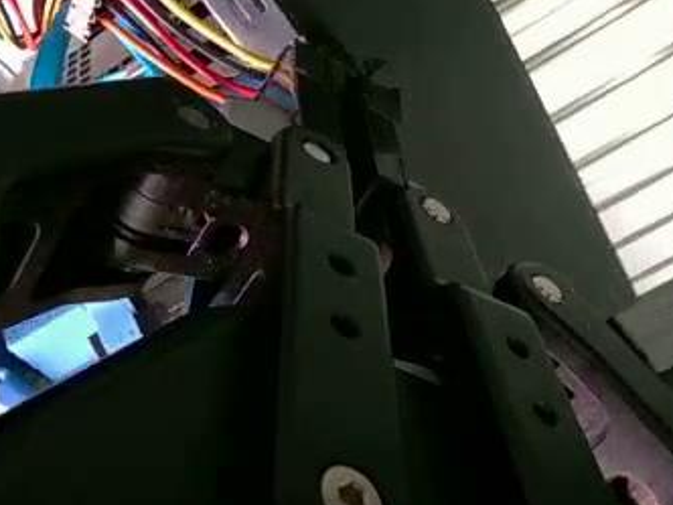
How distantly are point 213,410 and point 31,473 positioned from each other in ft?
0.062

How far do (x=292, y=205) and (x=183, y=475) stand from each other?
0.040 metres

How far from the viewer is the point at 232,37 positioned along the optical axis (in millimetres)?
163

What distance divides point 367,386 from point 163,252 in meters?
0.043

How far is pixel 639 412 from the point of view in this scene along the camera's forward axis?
110 millimetres

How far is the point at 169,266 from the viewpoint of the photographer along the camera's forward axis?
4.34 inches

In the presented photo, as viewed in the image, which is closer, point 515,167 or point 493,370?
point 493,370

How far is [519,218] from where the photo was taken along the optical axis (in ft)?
0.693

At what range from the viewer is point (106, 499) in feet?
0.212

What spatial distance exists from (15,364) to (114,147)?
0.157 m

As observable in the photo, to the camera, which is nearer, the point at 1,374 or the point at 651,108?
the point at 1,374

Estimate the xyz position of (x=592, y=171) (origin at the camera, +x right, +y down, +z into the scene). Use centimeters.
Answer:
(14.3, -4.6, 45.8)

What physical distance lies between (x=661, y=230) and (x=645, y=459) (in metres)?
0.429

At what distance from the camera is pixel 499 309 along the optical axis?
0.103 m

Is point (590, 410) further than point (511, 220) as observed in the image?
No

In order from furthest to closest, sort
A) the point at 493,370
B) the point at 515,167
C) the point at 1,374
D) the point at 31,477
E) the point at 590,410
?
the point at 1,374, the point at 515,167, the point at 590,410, the point at 493,370, the point at 31,477

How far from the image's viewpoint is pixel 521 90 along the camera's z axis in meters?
0.183

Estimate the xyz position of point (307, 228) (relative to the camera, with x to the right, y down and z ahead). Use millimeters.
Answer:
(-4, -3, 96)

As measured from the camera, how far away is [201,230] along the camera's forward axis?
4.40 inches

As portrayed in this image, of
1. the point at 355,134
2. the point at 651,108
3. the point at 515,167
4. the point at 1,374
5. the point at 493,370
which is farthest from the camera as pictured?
the point at 651,108

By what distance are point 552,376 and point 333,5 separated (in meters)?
0.092

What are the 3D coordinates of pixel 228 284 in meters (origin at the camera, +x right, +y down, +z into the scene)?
(-0.015, 0.004, 0.110)

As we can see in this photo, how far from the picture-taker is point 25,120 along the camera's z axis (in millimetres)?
90
